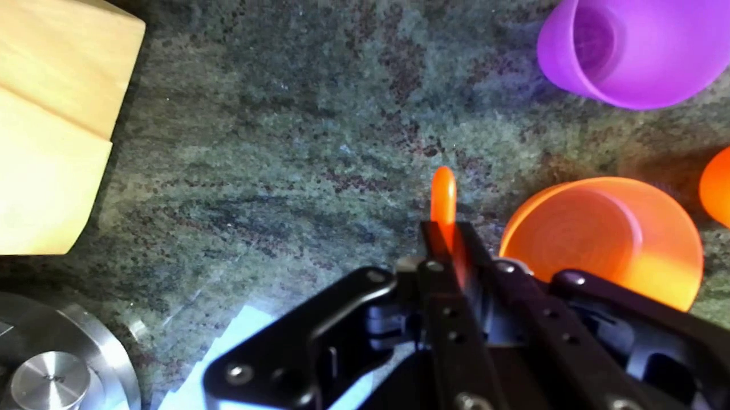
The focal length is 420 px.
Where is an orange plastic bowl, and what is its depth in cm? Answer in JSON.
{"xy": [604, 226], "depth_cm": 29.1}
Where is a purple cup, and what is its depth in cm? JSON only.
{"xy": [632, 53], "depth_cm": 25.6}
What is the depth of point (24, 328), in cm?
32.0
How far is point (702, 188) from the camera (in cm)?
27.7
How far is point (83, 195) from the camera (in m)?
0.296
